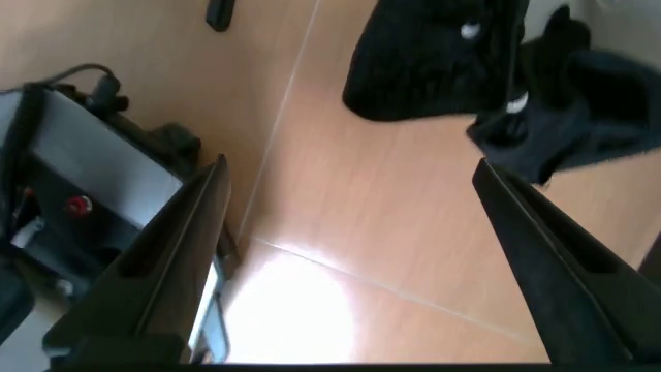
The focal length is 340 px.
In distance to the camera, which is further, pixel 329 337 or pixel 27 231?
pixel 329 337

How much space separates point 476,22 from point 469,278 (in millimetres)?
576

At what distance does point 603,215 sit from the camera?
690 millimetres

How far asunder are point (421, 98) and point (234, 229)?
0.532 metres

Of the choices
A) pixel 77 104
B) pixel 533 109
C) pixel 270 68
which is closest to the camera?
pixel 533 109

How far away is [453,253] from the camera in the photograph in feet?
2.366

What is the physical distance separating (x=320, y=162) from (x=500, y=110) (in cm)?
43.3

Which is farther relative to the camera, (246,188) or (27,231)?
(246,188)

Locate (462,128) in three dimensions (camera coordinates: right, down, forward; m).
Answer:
(0.266, -0.119, 0.675)

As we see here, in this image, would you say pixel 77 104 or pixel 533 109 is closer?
pixel 533 109

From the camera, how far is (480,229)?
0.709 m

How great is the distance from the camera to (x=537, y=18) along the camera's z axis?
617mm

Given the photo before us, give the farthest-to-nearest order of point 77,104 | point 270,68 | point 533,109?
point 270,68
point 77,104
point 533,109

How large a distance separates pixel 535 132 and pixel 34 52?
952 mm

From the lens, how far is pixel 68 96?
0.429m

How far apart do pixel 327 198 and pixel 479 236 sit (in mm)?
333

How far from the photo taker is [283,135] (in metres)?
0.700

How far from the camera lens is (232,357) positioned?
79.8cm

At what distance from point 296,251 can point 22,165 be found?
487 mm

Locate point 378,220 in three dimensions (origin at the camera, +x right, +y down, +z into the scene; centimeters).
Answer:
(10.3, 7.1, 71.9)

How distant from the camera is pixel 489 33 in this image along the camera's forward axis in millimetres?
305

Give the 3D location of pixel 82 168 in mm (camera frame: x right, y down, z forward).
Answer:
(-335, -25, 445)

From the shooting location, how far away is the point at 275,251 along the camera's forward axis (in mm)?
747
